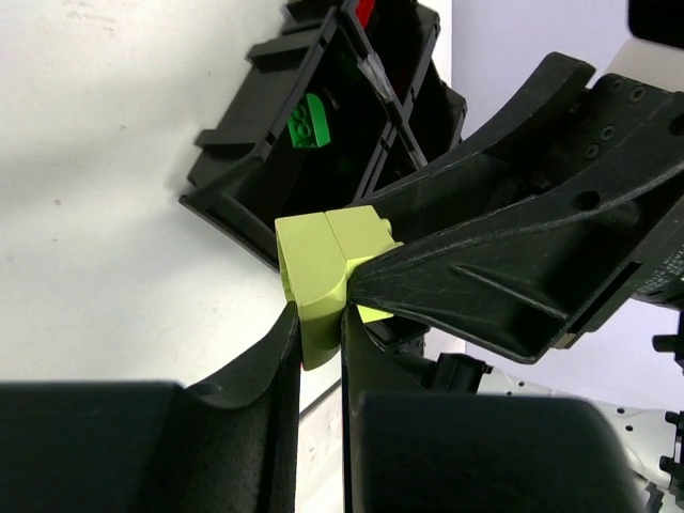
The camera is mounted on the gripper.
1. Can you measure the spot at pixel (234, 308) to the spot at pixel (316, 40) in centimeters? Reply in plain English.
roughly 22.8 centimeters
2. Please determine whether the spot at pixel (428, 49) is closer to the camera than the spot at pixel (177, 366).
No.
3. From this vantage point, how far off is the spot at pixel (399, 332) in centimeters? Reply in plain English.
About 56.1 centimeters from the camera.
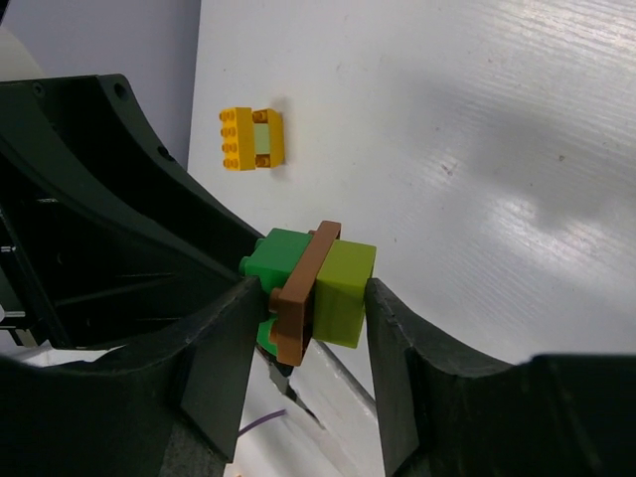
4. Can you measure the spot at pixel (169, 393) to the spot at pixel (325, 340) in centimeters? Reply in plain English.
roughly 9.6 centimeters
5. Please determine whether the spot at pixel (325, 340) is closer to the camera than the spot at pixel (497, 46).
Yes.
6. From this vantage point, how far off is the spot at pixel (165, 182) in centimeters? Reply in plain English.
About 17.5 centimeters from the camera.
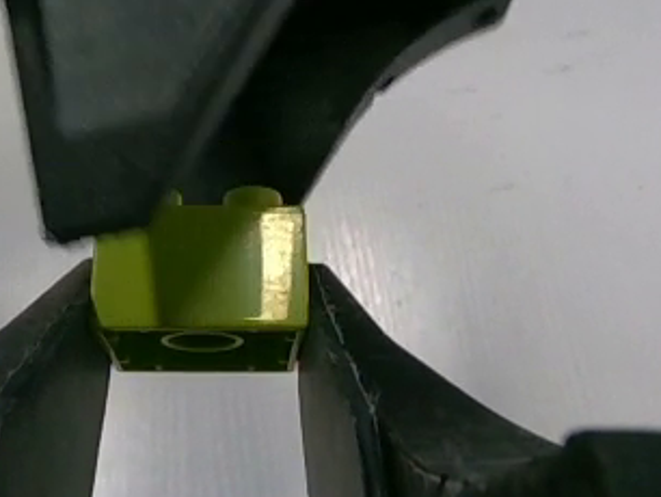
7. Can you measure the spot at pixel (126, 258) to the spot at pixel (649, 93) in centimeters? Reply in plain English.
roughly 41.3 centimeters
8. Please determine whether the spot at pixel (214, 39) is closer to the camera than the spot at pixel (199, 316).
Yes.
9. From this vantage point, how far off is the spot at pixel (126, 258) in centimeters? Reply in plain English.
About 12.0 centimeters from the camera.
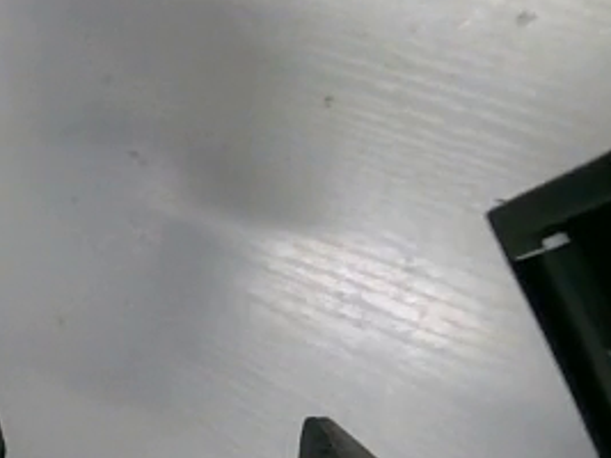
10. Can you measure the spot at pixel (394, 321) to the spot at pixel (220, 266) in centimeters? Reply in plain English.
roughly 6.5 centimeters
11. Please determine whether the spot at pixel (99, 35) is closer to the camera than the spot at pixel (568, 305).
No.
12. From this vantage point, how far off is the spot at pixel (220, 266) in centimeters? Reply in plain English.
About 31.8 centimeters from the camera.
